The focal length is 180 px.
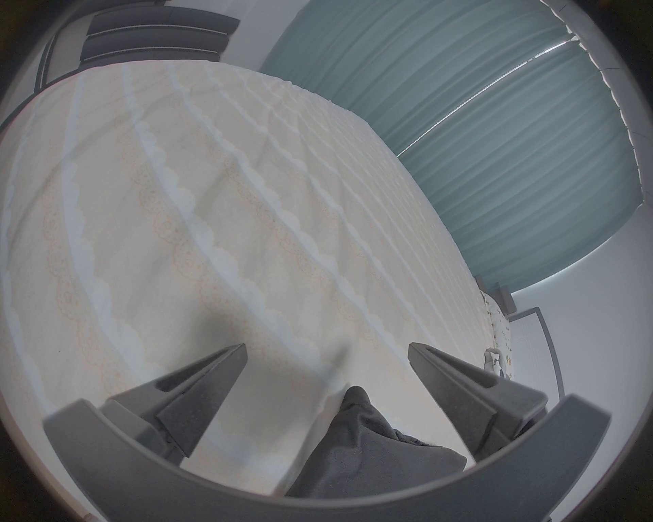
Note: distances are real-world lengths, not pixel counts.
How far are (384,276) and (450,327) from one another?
266 millimetres

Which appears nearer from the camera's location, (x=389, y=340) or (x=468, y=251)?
(x=389, y=340)

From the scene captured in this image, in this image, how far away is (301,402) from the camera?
100 mm

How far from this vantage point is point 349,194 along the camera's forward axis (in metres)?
0.266

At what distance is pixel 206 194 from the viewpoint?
117 millimetres

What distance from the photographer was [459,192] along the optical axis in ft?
3.669

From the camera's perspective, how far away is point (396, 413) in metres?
0.144

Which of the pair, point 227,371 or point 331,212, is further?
point 331,212

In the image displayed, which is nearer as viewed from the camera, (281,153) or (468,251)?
(281,153)

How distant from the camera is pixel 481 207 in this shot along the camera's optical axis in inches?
42.55

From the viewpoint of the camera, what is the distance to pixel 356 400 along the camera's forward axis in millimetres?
110

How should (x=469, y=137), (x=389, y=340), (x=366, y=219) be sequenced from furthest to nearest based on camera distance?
(x=469, y=137)
(x=366, y=219)
(x=389, y=340)

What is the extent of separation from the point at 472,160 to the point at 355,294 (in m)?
1.505

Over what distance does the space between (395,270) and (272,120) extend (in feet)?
1.003

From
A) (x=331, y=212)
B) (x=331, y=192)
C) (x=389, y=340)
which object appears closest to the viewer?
(x=389, y=340)

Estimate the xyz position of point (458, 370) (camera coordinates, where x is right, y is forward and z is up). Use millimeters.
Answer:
(51, 51, -42)

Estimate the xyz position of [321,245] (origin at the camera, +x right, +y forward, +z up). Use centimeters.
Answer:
(-0.5, 17.6, 1.6)

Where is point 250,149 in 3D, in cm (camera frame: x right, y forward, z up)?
(-8.5, 17.0, 12.6)

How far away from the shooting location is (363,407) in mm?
97

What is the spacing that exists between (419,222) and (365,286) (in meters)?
0.435

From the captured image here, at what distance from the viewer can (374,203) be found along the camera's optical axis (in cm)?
31.7

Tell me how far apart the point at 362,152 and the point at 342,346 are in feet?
1.625

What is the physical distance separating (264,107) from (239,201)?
0.236m
